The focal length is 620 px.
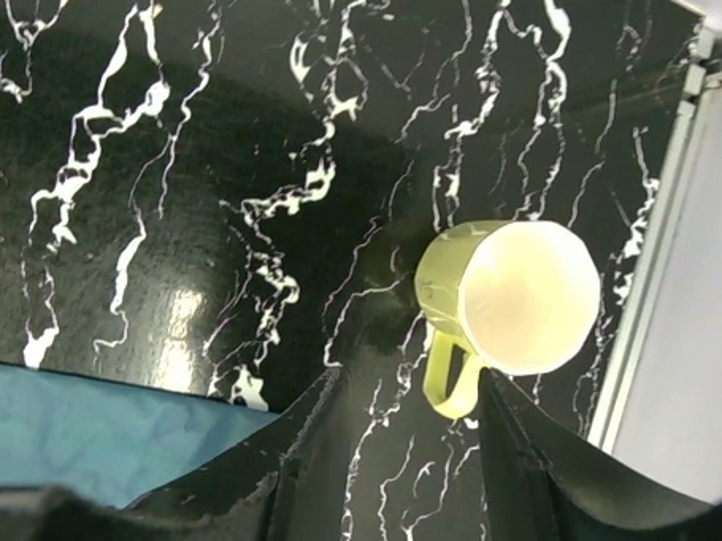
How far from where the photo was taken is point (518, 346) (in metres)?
0.351

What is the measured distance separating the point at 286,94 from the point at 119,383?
20.6 cm

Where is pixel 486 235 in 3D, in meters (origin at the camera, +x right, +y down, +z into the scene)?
(0.065, -0.018, 0.319)

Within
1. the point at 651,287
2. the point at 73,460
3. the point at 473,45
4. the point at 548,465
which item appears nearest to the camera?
the point at 548,465

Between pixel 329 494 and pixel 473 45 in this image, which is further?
pixel 473 45

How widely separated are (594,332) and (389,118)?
0.723ft

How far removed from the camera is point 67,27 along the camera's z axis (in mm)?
370

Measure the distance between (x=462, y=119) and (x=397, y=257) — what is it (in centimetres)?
10.4

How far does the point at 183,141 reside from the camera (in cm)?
38.8

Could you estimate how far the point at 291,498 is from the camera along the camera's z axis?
8.1cm

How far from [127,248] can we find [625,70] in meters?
0.364

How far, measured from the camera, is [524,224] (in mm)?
317

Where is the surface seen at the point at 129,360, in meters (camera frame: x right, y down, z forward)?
(-0.141, 0.056, 0.392)

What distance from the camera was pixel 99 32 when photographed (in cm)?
37.4

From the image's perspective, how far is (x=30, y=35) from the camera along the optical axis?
1.205 feet

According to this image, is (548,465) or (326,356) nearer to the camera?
(548,465)

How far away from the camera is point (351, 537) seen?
0.432 meters

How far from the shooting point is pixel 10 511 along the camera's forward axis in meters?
0.035

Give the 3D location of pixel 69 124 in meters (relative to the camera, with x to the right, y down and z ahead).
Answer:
(-0.166, -0.083, 0.375)

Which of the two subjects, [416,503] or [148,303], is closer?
[148,303]

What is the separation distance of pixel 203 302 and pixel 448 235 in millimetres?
158

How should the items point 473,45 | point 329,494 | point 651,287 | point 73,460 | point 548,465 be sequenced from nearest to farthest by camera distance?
1. point 548,465
2. point 329,494
3. point 73,460
4. point 473,45
5. point 651,287

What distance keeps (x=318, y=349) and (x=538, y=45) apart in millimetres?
260
